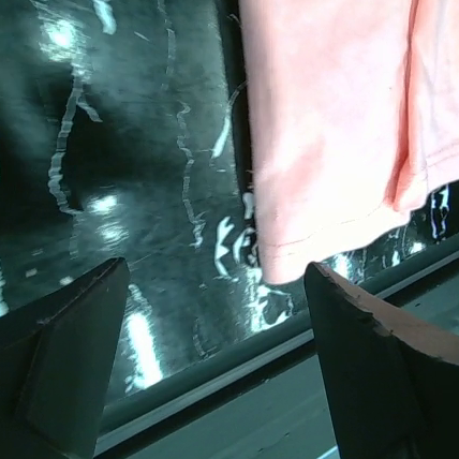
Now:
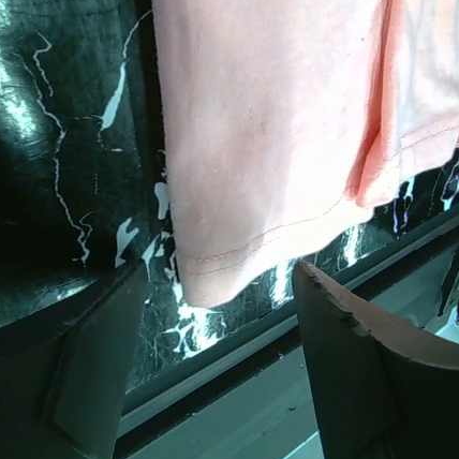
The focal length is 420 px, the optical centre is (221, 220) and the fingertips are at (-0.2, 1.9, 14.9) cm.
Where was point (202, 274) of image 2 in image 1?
[277, 257]
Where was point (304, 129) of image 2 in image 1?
[347, 153]
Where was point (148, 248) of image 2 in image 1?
[238, 239]
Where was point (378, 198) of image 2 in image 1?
[410, 205]
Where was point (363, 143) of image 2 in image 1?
[396, 163]
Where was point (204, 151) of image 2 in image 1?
[279, 170]
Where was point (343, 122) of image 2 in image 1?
[378, 148]
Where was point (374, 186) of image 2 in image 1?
[406, 194]
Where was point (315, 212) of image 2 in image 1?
[359, 215]
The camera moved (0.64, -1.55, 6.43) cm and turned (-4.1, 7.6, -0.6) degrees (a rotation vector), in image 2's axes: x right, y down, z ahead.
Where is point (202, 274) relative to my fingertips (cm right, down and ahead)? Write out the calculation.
Same point in image 1: (277, 257)
Lens distortion: small
Corrected for the turn = (277, 257) rotated by (4.1, -7.6, 0.6) degrees = (221, 227)
Disparity in y = 227 - 274 = -47 px
Pixels from centre = 227 - 220 = 7 px
Depth = (focal length × move down - pixels from centre × move ahead) / disparity = (420 × (-1.55) - 7 × 6.43) / (-47) = (-651 - 45.01) / (-47) = -696.01 / (-47) = 14.8 cm
Right of the camera = (x - centre x) × depth / focal length = (202 - 221) × 14.8 / 420 = -0.7 cm
Down from the camera = (y - centre y) × depth / focal length = (274 - 220) × 14.8 / 420 = 1.9 cm
Offset = (right, down, depth) - fingertips = (-0.7, 1.9, 14.8) - (-0.2, 1.9, 14.9) = (-0.5, 0.0, -0.1) cm
Between the fingers? yes
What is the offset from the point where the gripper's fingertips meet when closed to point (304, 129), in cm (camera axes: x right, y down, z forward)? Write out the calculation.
Same point in image 1: (347, 153)
Lens distortion: small, but the parallax is too slight for a reliable depth
Depth ≈ 14.8 cm
Right of the camera = (x - centre x) × depth / focal length = (304 - 221) × 14.8 / 420 = 2.9 cm
Down from the camera = (y - centre y) × depth / focal length = (129 - 220) × 14.8 / 420 = -3.2 cm
Offset = (right, down, depth) - fingertips = (2.9, -3.2, 14.8) - (-0.2, 1.9, 14.9) = (3.1, -5.1, -0.1) cm
Between the fingers? no
